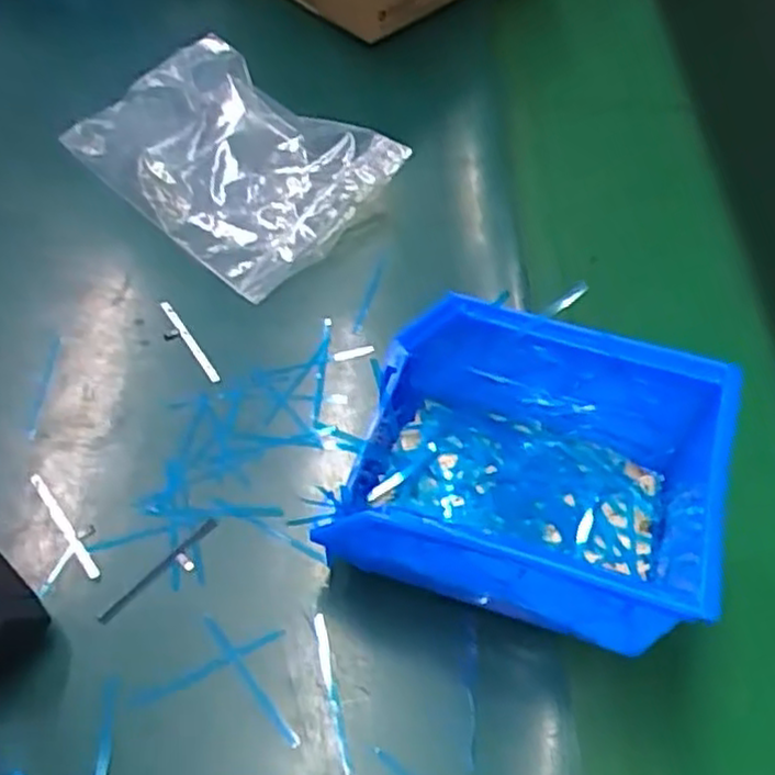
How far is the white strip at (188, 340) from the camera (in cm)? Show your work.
Edge pixels: (159, 303), (216, 384)
Actual size ≈ 5.0 cm
Size in pixels = √((216 − 159)² + (384 − 303)²) = 99 px
Focal length ≈ 790 px
Distance from the camera = focal length × actual size / size in pixels = 790 × 5.0 / 99 = 39.9 cm
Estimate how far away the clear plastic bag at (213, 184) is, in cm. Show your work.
Edge pixels: (145, 72), (341, 236)
Actual size ≈ 15.1 cm
Size in pixels = √((341 − 145)² + (236 − 72)²) = 256 px
Distance from the camera = focal length × actual size / size in pixels = 790 × 15.1 / 256 = 46.6 cm
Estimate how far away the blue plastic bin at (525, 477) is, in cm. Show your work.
Edge pixels: (345, 484), (721, 607)
Actual size ≈ 15.8 cm
Size in pixels = √((721 − 345)² + (607 − 484)²) = 396 px
Distance from the camera = focal length × actual size / size in pixels = 790 × 15.8 / 396 = 31.5 cm
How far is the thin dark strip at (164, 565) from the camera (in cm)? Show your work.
Edge pixels: (99, 622), (217, 520)
Actual size ≈ 6.5 cm
Size in pixels = √((217 − 99)² + (622 − 520)²) = 156 px
Distance from the camera = focal length × actual size / size in pixels = 790 × 6.5 / 156 = 32.9 cm
